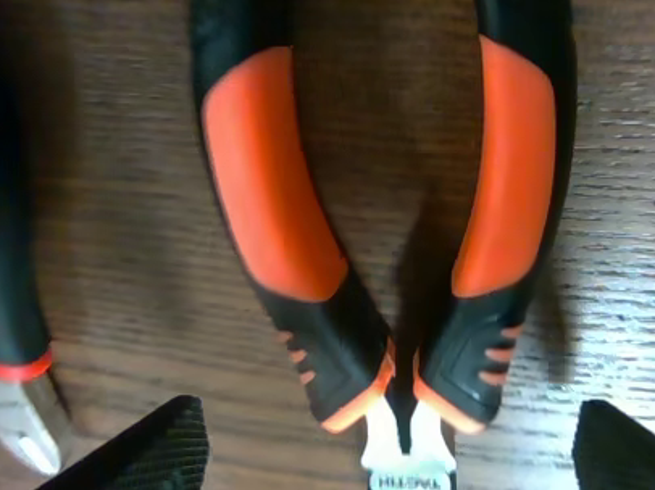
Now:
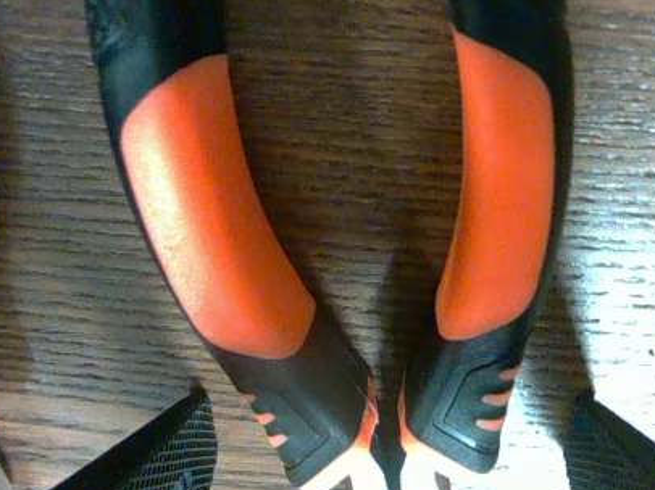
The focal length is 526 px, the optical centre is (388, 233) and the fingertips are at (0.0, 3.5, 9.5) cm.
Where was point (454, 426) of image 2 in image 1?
[460, 377]
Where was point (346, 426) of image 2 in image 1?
[366, 368]
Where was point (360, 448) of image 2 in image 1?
[376, 392]
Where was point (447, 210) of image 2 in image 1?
[464, 182]
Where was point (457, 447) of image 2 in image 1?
[462, 397]
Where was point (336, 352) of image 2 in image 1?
[361, 307]
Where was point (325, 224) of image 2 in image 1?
[360, 191]
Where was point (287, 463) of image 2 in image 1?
[313, 399]
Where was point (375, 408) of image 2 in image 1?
[387, 358]
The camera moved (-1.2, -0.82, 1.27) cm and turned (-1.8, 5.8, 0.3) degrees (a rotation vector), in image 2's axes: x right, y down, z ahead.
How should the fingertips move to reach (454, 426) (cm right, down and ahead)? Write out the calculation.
In image 1: (460, 377)
Lens distortion: small
With the camera's turn undone = (460, 377) rotated by (1.8, -5.8, -0.3) degrees = (407, 358)
Disparity in y = 358 − 426 = -68 px
Pixels from centre = 358 − 233 = 125 px
Depth = (focal length × move down − pixels from centre × move ahead) ÷ disparity = (526 × (-0.82) − 125 × 1.27) ÷ (-68) = (-431.32 − 158.75) ÷ (-68) = -590.07 ÷ (-68) = 8.7 cm
Right of the camera = (x − centre x) × depth ÷ focal length = (454 − 388) × 8.7 ÷ 526 = 1.1 cm
Down from the camera = (y − centre y) × depth ÷ focal length = (426 − 233) × 8.7 ÷ 526 = 3.2 cm
Offset = (right, down, depth) − fingertips = (1.1, 3.2, 8.7) − (0.0, 3.5, 9.5) = (1.1, -0.3, -0.8) cm
Would closing now pinch that exact spot? yes
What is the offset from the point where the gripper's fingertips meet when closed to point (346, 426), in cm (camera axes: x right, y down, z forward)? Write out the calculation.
In image 1: (366, 368)
Lens distortion: small
With the camera's turn undone = (366, 368) rotated by (1.8, -5.8, -0.3) degrees = (313, 352)
Disparity in y = 352 − 426 = -74 px
Pixels from centre = 352 − 233 = 119 px
Depth = (focal length × move down − pixels from centre × move ahead) ÷ disparity = (526 × (-0.82) − 119 × 1.27) ÷ (-74) = (-431.32 − 151.13) ÷ (-74) = -582.45 ÷ (-74) = 7.9 cm
Right of the camera = (x − centre x) × depth ÷ focal length = (346 − 388) × 7.9 ÷ 526 = -0.6 cm
Down from the camera = (y − centre y) × depth ÷ focal length = (426 − 233) × 7.9 ÷ 526 = 2.9 cm
Offset = (right, down, depth) − fingertips = (-0.6, 2.9, 7.9) − (0.0, 3.5, 9.5) = (-0.6, -0.6, -1.6) cm
Would closing now pinch that exact spot? maybe
